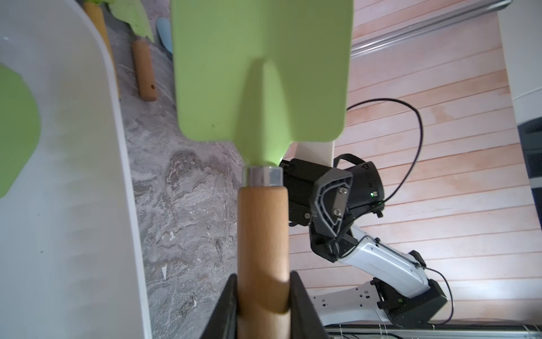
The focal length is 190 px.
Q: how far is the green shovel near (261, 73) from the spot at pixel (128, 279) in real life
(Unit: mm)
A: 200 mm
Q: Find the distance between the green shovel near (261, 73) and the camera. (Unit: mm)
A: 72 mm
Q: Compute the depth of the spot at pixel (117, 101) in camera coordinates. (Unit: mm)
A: 177 mm
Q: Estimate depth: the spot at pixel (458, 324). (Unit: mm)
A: 656 mm
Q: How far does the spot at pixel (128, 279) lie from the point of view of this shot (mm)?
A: 170 mm
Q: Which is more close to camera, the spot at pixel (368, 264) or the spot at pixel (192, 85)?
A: the spot at pixel (192, 85)
